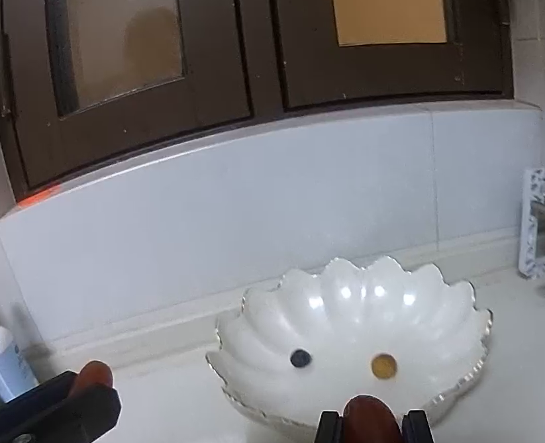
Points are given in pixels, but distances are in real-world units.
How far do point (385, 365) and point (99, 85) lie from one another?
514 millimetres

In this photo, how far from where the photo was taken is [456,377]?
311mm

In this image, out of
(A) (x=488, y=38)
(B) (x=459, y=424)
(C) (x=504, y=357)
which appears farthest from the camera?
(A) (x=488, y=38)

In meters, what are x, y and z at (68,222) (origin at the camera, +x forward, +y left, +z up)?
(0.479, 0.263, 0.012)

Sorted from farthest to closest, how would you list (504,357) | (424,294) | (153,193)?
(153,193) > (424,294) > (504,357)

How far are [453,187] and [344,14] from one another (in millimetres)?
290

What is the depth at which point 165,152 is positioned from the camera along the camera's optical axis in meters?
0.496

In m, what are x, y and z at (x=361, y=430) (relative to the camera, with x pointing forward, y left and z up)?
(0.101, -0.023, -0.058)

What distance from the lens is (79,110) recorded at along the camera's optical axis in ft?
1.679

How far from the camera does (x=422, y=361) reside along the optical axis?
38.4 centimetres

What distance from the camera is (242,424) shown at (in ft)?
1.223

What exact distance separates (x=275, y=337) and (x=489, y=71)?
50.0cm

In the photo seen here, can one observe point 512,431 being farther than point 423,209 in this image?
No

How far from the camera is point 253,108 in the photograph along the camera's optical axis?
536mm

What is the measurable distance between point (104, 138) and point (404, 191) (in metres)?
0.410

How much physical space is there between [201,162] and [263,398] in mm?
273

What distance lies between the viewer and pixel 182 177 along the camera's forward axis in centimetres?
48.2

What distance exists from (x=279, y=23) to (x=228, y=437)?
19.44 inches

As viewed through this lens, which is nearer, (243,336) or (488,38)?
(243,336)

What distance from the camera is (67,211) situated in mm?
475

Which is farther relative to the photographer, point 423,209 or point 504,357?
point 423,209

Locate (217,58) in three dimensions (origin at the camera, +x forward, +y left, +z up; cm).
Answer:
(51.0, 8.1, 21.6)

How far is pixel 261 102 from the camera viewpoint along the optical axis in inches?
20.94
